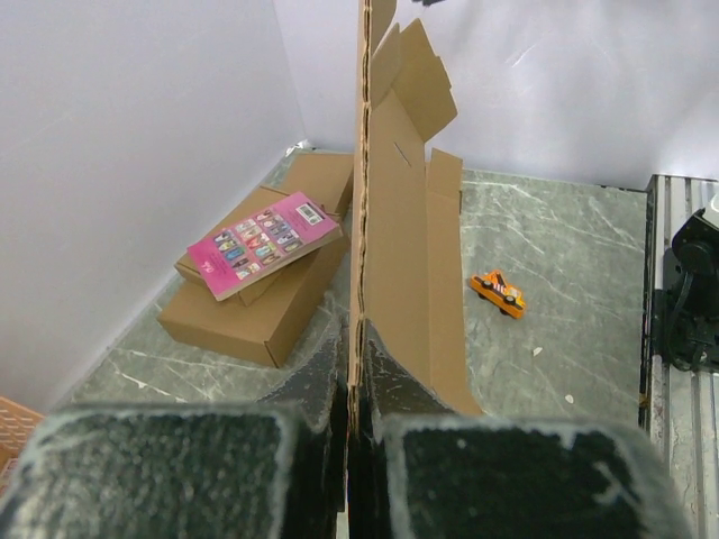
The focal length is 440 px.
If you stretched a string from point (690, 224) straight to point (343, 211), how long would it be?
51 cm
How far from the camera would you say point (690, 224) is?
49 cm
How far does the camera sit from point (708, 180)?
74 cm
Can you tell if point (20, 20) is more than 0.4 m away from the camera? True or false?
true
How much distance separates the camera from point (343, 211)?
80 cm
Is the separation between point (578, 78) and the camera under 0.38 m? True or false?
false
